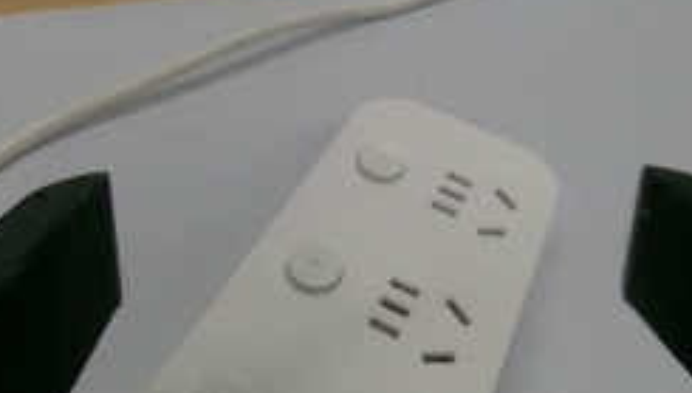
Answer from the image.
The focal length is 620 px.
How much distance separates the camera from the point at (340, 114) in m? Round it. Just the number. 0.24
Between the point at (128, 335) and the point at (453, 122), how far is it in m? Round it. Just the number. 0.12
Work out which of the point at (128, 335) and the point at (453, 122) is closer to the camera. point at (128, 335)
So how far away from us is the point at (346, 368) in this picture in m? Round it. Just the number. 0.14
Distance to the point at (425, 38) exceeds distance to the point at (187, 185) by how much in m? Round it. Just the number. 0.07
